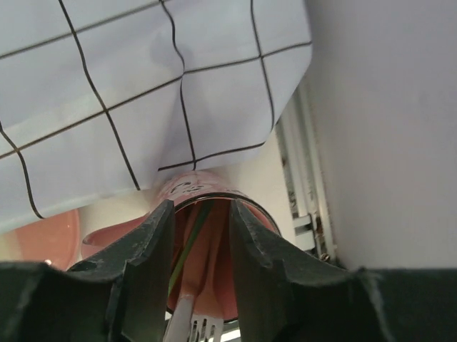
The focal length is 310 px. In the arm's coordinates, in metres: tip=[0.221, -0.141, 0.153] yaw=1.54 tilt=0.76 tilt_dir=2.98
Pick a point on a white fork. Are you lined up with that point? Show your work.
White fork: at (208, 320)
Where the gripper would land if lowered vertically: (193, 188)
Gap right in the image ≈ 0.010 m
Gap up in the image ≈ -0.089 m
Image right, in the arm's axes = (cos(yaw), sin(yaw)) = (cos(1.54), sin(1.54)) = (0.031, 1.000)
Image up, in the arm's axes = (-sin(yaw), cos(yaw)) = (-1.000, 0.031)
Move = gap right × image right + gap up × image up = 0.010 × (0.031, 1.000) + (-0.089) × (-1.000, 0.031) = (0.089, 0.007) m
Target = tip + move = (0.221, -0.141) + (0.089, 0.007) = (0.310, -0.134) m
Length of the move = √(0.089² + 0.007²) = 0.089 m
Lined up (within 0.02 m)? 0.089 ≥ 0.02, so no
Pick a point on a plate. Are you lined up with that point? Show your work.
Plate: at (46, 239)
Where the gripper would land if lowered vertically: (193, 188)
Gap right in the image ≈ -0.124 m
Gap up in the image ≈ -0.062 m
Image right, in the arm's axes = (cos(yaw), sin(yaw)) = (cos(1.54), sin(1.54)) = (0.031, 1.000)
Image up, in the arm's axes = (-sin(yaw), cos(yaw)) = (-1.000, 0.031)
Move = gap right × image right + gap up × image up = -0.124 × (0.031, 1.000) + (-0.062) × (-1.000, 0.031) = (0.058, -0.126) m
Target = tip + move = (0.221, -0.141) + (0.058, -0.126) = (0.279, -0.267) m
Length of the move = √(0.058² + (-0.126)²) = 0.139 m
Lined up (within 0.02 m)? 0.139 ≥ 0.02, so no
